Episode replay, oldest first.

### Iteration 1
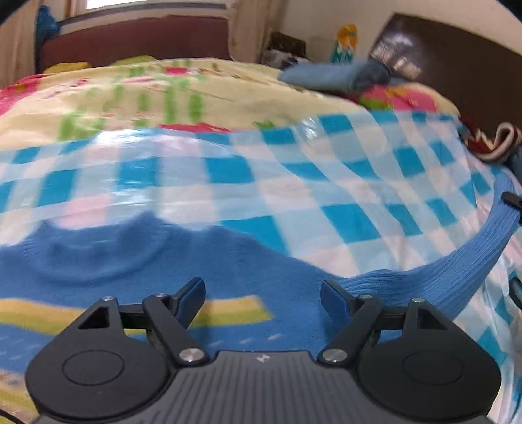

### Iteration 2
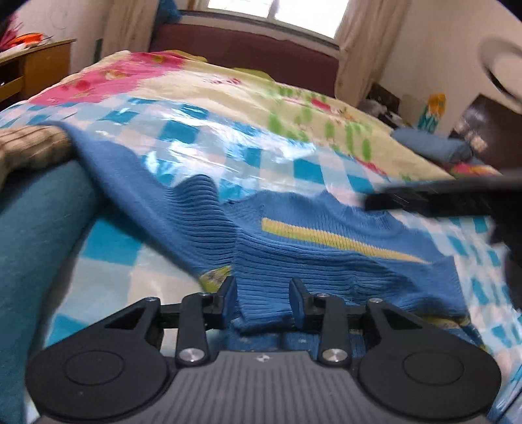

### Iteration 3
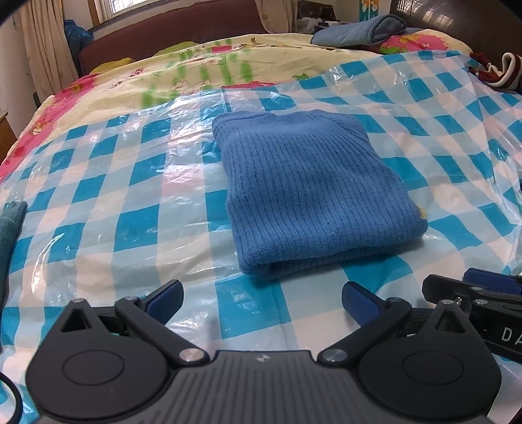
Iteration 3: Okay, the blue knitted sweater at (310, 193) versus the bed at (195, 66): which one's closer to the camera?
blue knitted sweater
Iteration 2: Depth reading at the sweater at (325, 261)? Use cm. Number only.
21.9
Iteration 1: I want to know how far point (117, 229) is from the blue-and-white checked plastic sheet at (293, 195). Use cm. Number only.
18.7
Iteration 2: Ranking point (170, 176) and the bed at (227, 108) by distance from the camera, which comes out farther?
bed at (227, 108)
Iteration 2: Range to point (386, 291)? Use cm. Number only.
21.8
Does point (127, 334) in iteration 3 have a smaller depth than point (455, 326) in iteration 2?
Yes
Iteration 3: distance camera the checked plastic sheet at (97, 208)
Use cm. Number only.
27.3
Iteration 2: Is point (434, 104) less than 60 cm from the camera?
No
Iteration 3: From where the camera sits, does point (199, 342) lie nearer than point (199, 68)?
Yes
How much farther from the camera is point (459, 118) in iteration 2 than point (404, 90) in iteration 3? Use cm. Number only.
77.3
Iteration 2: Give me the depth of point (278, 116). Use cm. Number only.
58.3
